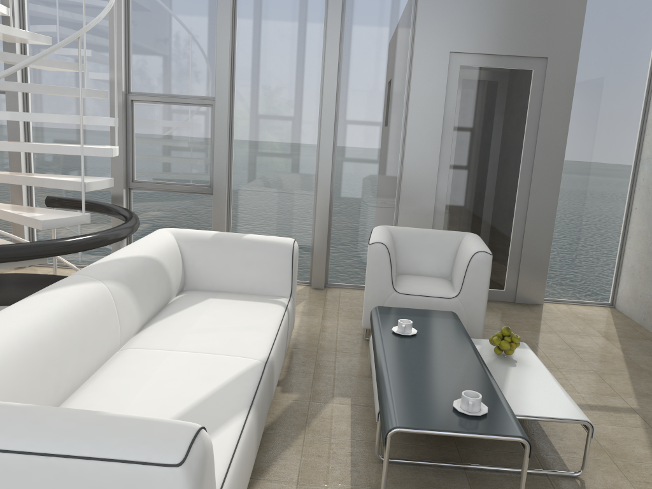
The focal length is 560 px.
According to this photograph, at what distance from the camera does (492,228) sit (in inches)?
195

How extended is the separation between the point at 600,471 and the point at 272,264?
2068 mm

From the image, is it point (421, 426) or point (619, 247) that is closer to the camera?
point (421, 426)

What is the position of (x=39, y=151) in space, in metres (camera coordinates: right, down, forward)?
(-1.91, -0.62, 3.77)

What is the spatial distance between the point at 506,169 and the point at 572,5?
1379 mm

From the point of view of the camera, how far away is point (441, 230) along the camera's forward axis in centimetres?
430

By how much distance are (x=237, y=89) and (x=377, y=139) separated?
1286 millimetres

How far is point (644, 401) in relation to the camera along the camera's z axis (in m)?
3.24

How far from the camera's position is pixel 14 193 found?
5046mm

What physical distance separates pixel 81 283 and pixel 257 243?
4.36 ft

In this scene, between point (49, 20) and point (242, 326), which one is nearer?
point (242, 326)

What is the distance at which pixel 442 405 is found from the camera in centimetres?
220

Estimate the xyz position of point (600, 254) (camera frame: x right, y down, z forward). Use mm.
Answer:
(2452, 88, 5039)

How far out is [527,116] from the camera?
475 cm

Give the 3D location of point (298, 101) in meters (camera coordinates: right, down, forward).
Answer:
(-0.23, -1.24, 4.89)

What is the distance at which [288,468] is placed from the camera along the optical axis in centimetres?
239

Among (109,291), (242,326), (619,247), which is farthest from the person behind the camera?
(619,247)

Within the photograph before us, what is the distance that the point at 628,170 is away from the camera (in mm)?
4887

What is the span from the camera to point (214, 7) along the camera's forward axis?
477 centimetres

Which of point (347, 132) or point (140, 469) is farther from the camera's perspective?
point (347, 132)

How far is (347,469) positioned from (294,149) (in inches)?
124

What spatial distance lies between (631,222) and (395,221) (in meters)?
2.03

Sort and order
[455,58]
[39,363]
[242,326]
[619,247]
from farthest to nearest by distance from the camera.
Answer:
[619,247], [455,58], [242,326], [39,363]
